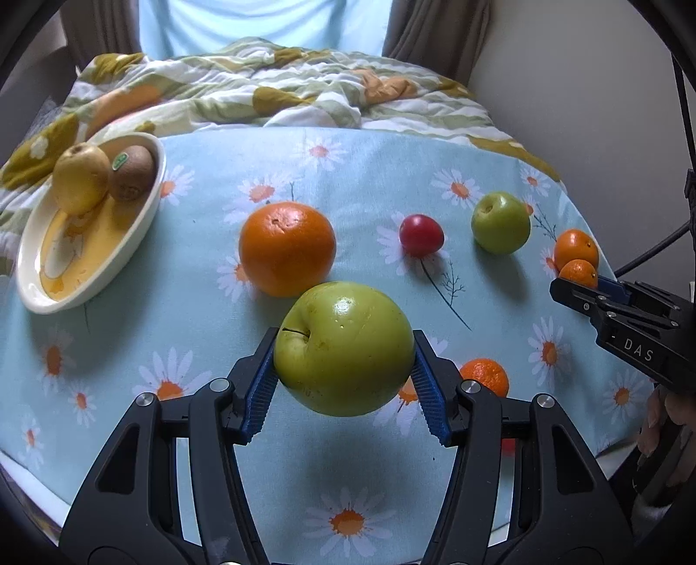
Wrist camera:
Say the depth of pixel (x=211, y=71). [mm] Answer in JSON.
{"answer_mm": 605}
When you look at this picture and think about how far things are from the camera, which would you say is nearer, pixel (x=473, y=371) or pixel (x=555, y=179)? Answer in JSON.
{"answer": "pixel (x=473, y=371)"}
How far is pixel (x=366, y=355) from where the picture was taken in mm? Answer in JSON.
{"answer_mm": 84}
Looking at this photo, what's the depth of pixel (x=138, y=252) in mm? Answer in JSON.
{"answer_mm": 167}
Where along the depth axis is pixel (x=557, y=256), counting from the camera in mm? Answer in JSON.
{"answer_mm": 214}
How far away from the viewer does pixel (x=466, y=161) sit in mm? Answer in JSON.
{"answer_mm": 281}
